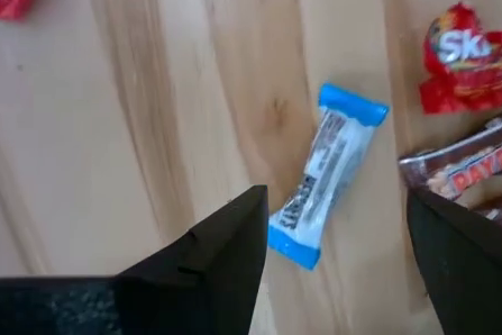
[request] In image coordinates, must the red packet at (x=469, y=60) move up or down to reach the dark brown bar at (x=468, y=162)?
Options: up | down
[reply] down
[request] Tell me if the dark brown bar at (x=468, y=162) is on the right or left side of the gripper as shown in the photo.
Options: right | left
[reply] right
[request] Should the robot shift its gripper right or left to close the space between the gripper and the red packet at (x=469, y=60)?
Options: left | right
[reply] right
